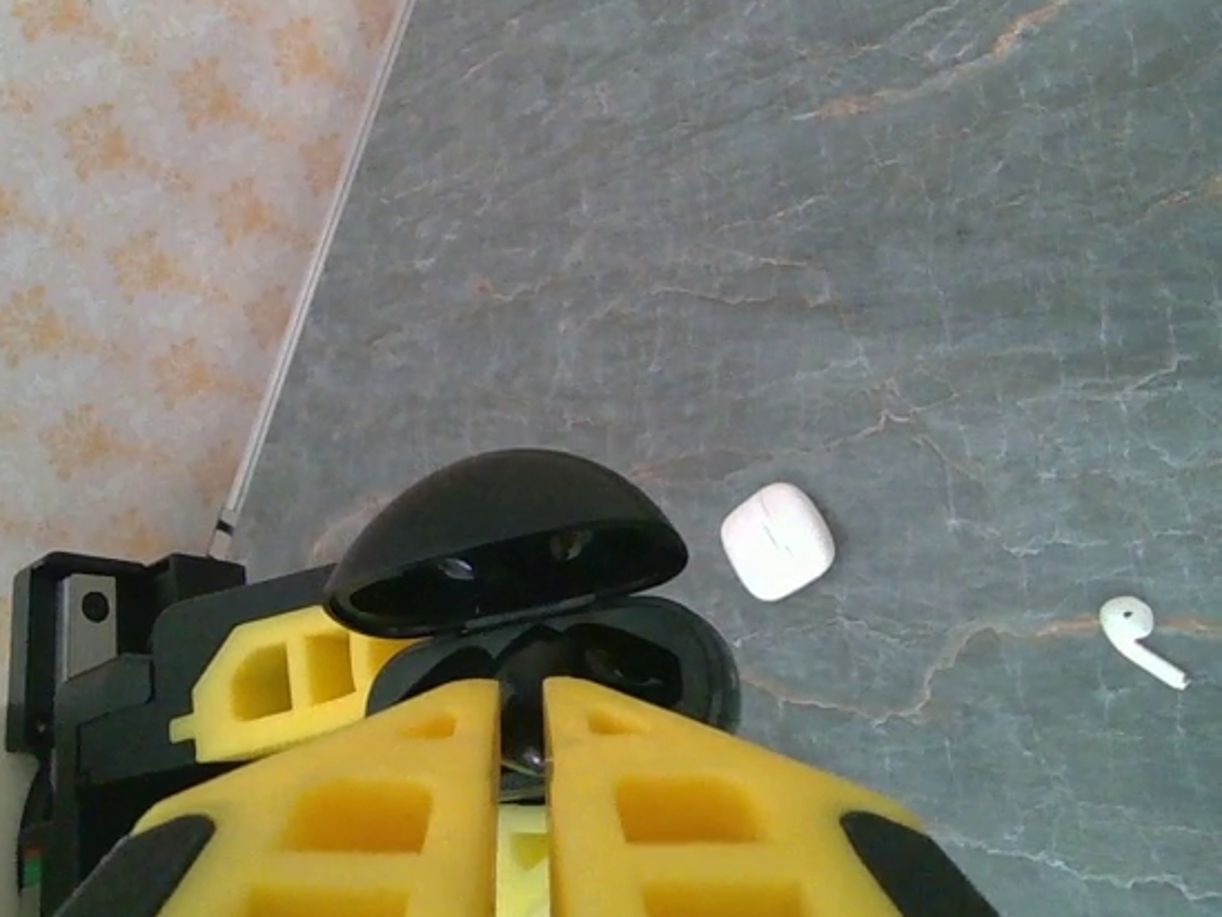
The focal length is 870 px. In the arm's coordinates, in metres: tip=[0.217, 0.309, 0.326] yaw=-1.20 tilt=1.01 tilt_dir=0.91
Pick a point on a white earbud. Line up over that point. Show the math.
White earbud: pixel (1140, 635)
Where the gripper would land: (1050, 713)
Offset right in the picture ≈ 0.034 m
Offset up in the picture ≈ 0.026 m
Picture right, in the arm's axes = (cos(yaw), sin(yaw)) = (cos(-1.20), sin(-1.20)) = (0.362, -0.932)
Picture up, in the arm's axes = (-sin(yaw), cos(yaw)) = (0.932, 0.362)
Move = offset right × picture right + offset up × picture up = 0.034 × (0.362, -0.932) + 0.026 × (0.932, 0.362) = (0.037, -0.022) m
New position = tip + move = (0.217, 0.309) + (0.037, -0.022) = (0.254, 0.287) m
Length of the move = √(0.037² + (-0.022)²) = 0.043 m
Already lined up (within 0.02 m)? 0.043 ≥ 0.02, so no
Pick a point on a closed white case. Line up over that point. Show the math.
Closed white case: pixel (775, 541)
Where the gripper would land: (1050, 713)
Offset right in the picture ≈ -0.090 m
Offset up in the picture ≈ 0.070 m
Picture right, in the arm's axes = (cos(yaw), sin(yaw)) = (cos(-1.20), sin(-1.20)) = (0.362, -0.932)
Picture up, in the arm's axes = (-sin(yaw), cos(yaw)) = (0.932, 0.362)
Move = offset right × picture right + offset up × picture up = -0.090 × (0.362, -0.932) + 0.070 × (0.932, 0.362) = (0.033, 0.109) m
New position = tip + move = (0.217, 0.309) + (0.033, 0.109) = (0.250, 0.418) m
Length of the move = √(0.033² + 0.109²) = 0.114 m
Already lined up (within 0.02 m)? 0.114 ≥ 0.02, so no
